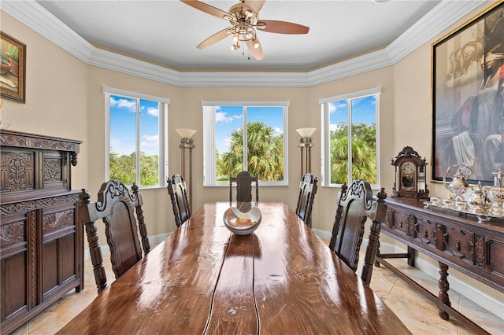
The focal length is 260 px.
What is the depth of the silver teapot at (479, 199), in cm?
177.1
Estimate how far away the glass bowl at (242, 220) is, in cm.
172.2
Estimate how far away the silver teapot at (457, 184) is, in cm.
205.3
